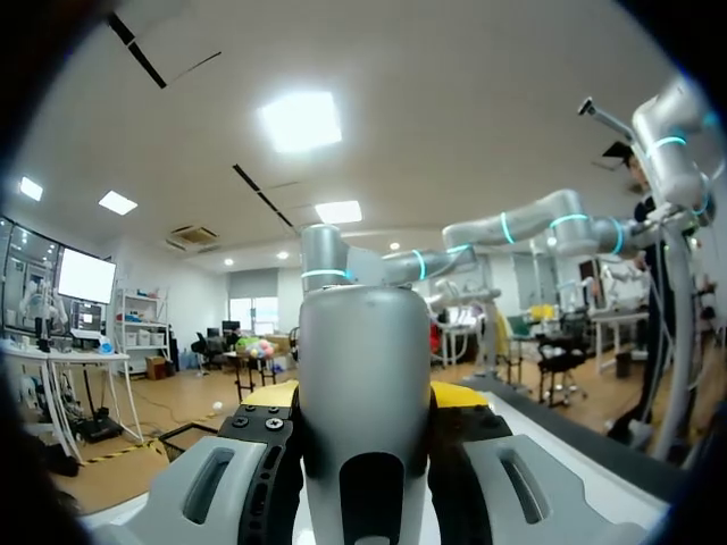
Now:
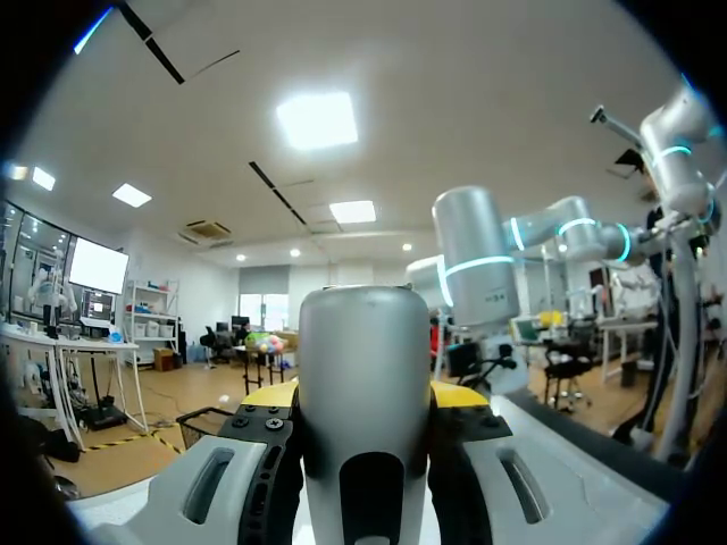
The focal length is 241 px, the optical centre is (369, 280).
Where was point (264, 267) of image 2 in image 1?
[252, 271]
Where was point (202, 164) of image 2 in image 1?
[187, 168]
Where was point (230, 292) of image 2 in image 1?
[219, 297]
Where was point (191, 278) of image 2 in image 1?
[180, 285]
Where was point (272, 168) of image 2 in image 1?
[256, 171]
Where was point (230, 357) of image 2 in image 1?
[221, 363]
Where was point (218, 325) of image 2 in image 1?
[209, 331]
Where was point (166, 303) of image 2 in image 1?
[156, 311]
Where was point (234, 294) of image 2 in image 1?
[223, 299]
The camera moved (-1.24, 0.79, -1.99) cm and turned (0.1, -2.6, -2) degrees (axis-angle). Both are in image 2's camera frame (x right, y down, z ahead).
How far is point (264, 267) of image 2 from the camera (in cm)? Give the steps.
Match in image 1: (252, 271)
Lens distortion: too large to triangulate
Depth by eye ≈ 544.5 cm
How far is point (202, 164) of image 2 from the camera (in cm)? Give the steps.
Match in image 1: (187, 168)
Lens distortion: too large to triangulate
Depth by eye ≈ 191.7 cm
